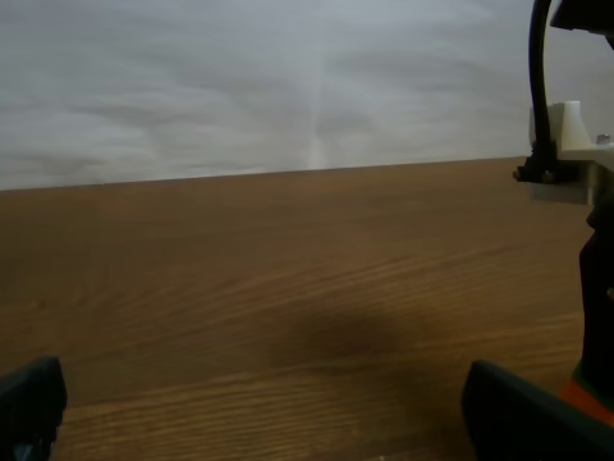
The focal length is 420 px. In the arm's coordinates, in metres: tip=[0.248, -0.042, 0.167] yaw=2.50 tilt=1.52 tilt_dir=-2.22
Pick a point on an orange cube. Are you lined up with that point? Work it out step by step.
Orange cube: at (591, 401)
Spot straight below the gripper: below the image
Offset right in the image ~ 0.180 m
Offset up in the image ~ 0.096 m
Image right, in the arm's axes = (cos(yaw), sin(yaw)) = (cos(2.50), sin(2.50)) = (-0.801, 0.598)
Image up, in the arm's axes = (-sin(yaw), cos(yaw)) = (-0.598, -0.801)
Move = offset right * image right + offset up * image up = 0.180 * (-0.801, 0.598) + 0.096 * (-0.598, -0.801) = (-0.202, 0.031) m
Target = tip + move = (0.248, -0.042) + (-0.202, 0.031) = (0.046, -0.011) m
Length of the move = sqrt((-0.202)**2 + 0.031**2) = 0.204 m
Lined up (within 0.02 m)? 0.204 >= 0.02, so no
